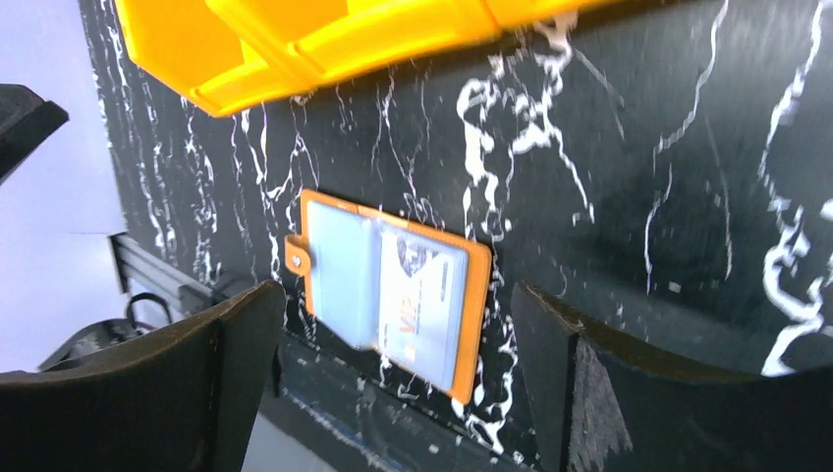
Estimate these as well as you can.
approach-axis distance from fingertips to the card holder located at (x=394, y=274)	73 millimetres
